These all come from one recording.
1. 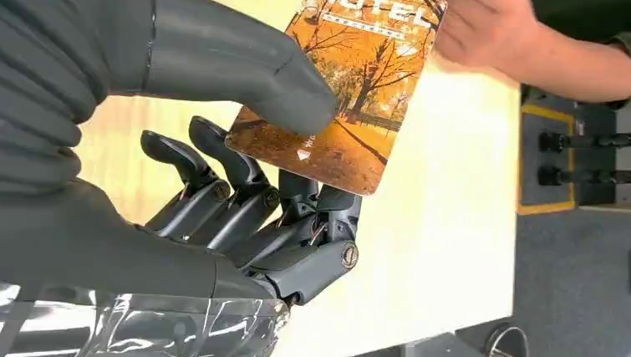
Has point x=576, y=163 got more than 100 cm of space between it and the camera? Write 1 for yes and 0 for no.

1

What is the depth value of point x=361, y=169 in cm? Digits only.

12.1

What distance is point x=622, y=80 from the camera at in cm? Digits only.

46.2

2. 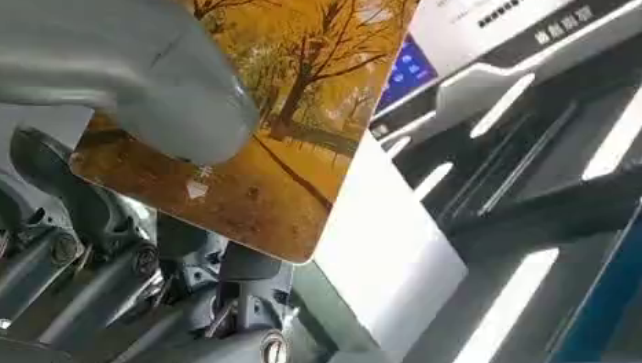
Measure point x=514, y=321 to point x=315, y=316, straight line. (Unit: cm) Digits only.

134.8

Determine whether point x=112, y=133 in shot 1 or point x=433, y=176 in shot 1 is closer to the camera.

point x=112, y=133 in shot 1

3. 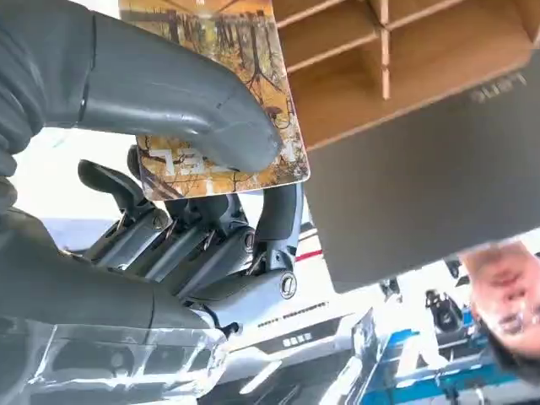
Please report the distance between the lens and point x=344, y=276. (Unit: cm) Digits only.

33.1

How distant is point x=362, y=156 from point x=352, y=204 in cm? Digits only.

4.6

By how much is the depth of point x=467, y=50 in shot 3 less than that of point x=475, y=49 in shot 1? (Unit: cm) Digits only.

9.9

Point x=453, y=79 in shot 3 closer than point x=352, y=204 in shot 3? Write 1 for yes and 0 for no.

1

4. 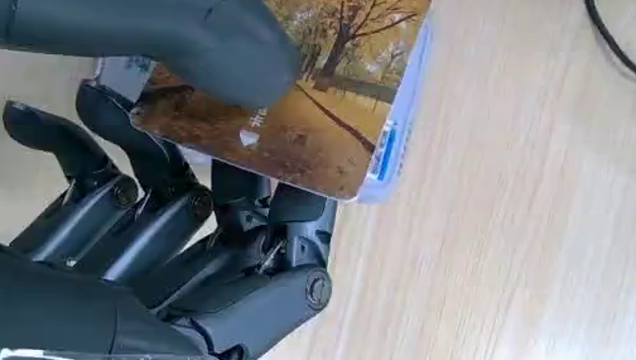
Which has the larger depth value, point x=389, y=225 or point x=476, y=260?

point x=476, y=260

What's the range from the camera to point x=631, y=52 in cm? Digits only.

35.3

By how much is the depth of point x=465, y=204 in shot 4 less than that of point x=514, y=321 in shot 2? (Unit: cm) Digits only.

325.1

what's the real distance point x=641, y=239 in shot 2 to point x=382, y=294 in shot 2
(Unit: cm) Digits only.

153.4

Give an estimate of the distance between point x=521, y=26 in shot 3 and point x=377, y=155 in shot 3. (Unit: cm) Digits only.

13.9

